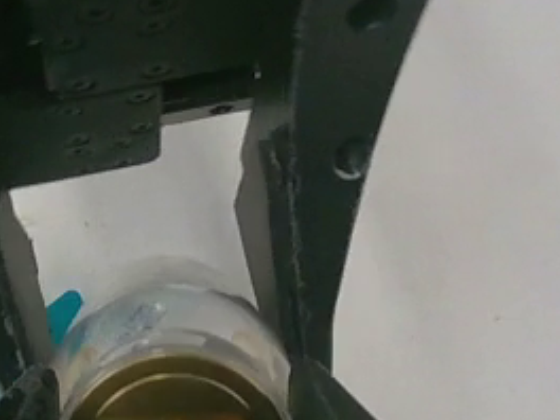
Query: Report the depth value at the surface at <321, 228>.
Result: 16.2 cm
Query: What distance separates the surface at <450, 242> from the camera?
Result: 40.6 cm
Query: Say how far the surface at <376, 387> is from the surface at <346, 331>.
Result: 2.8 cm
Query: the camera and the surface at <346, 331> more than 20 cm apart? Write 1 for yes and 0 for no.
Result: 1
